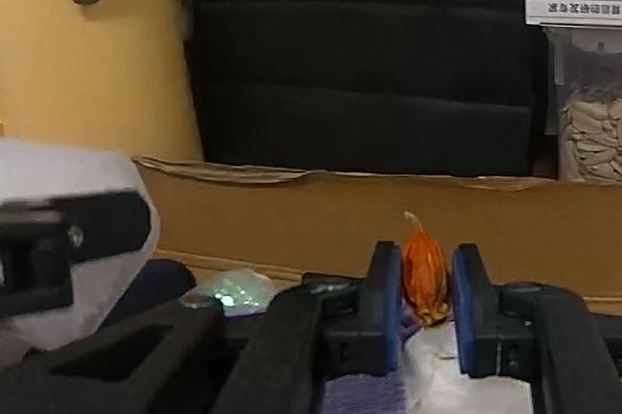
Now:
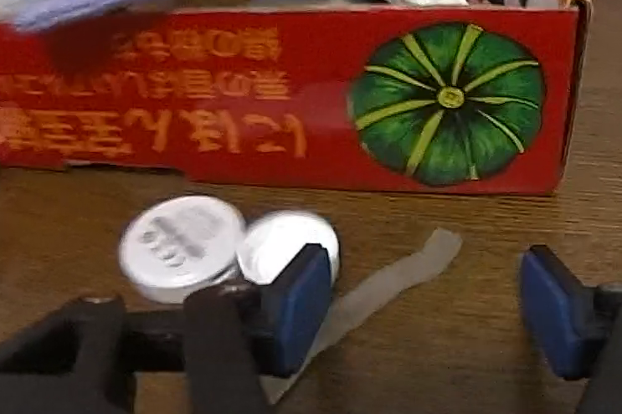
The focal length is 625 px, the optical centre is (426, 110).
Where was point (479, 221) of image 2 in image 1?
out of view
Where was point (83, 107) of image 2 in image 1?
out of view
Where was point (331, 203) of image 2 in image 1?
out of view
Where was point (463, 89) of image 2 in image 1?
out of view
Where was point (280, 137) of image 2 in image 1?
out of view
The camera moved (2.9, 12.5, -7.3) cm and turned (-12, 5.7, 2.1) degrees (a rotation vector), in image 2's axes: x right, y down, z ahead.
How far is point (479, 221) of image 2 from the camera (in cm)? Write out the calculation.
Match in image 1: out of view, so can't triangulate
Depth ≈ 20.0 cm
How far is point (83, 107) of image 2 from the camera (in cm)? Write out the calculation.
Match in image 1: out of view, so can't triangulate
Depth ≈ 19.9 cm
